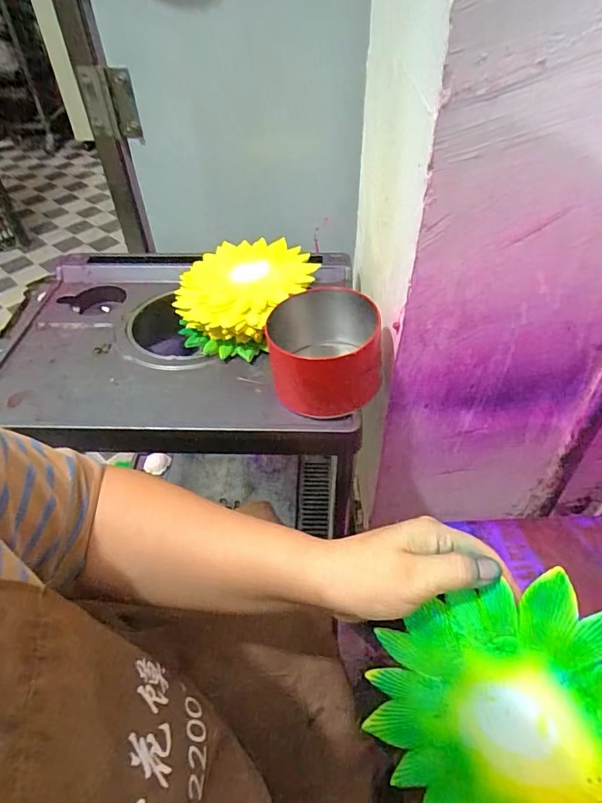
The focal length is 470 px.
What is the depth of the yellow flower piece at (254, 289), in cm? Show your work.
Endpoints: (179, 281), (314, 280)
Actual size ≈ 19.0 cm
Size in pixels = √((314 - 179)² + (281 - 280)²) = 135 px
Depth = focal length · actual size / size in pixels = 470 · 19.0 / 135 = 66.1 cm
